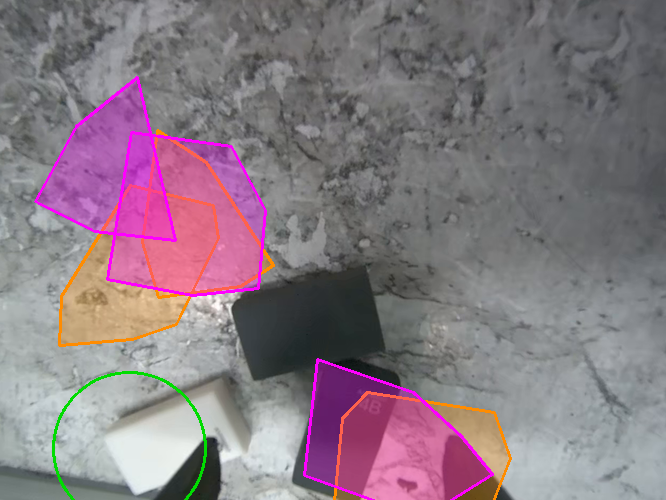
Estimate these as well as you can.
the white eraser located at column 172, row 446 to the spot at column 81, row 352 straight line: 4.5cm
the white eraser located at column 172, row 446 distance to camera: 12.2cm
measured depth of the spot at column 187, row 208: 11.6cm
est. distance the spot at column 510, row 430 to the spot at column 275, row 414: 8.4cm
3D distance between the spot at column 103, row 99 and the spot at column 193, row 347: 7.9cm
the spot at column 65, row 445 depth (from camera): 13.5cm
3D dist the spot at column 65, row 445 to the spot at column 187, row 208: 10.0cm
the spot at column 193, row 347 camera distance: 12.5cm
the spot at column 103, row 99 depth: 11.1cm
